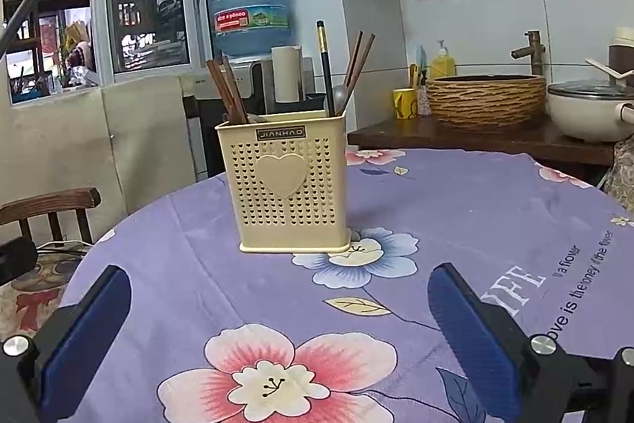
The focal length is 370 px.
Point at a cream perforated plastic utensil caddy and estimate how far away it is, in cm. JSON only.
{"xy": [286, 163], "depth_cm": 40.1}
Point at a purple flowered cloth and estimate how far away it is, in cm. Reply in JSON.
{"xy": [266, 402], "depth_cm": 21.2}
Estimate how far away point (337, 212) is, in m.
0.407
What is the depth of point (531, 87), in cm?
80.8
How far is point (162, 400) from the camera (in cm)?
21.6
